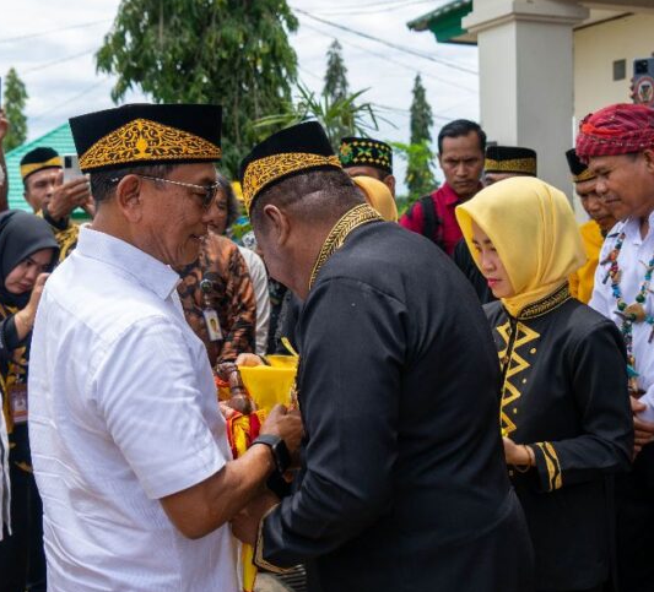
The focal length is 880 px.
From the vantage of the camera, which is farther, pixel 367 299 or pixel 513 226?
pixel 513 226

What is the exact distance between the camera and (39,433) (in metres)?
2.12

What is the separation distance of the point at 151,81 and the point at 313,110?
26.6 ft

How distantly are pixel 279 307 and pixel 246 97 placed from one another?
11.3 metres

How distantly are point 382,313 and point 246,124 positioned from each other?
45.4ft

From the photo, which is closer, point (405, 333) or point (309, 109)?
point (405, 333)

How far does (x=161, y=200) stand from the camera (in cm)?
200

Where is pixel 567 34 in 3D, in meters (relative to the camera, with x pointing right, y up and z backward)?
(1.80, 1.95, -6.54)

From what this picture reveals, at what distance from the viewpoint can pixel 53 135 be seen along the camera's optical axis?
1892 cm

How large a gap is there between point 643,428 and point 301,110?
583 centimetres

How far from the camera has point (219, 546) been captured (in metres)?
2.08

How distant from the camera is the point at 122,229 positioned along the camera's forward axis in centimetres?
202

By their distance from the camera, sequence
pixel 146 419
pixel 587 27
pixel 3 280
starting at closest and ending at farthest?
pixel 146 419, pixel 3 280, pixel 587 27

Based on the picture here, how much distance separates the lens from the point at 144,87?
51.2ft

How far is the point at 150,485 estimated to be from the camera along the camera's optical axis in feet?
5.97

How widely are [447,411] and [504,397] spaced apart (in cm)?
94

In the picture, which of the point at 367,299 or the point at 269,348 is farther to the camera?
the point at 269,348

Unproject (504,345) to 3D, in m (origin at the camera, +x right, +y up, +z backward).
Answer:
(0.58, -0.16, -2.87)

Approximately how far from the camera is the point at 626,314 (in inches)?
130

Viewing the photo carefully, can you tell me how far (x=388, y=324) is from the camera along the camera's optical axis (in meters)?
1.78

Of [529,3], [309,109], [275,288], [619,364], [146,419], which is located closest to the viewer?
[146,419]

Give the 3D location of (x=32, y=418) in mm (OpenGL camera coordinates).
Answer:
(-711, -296, -2158)

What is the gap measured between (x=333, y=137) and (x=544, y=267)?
5769 millimetres
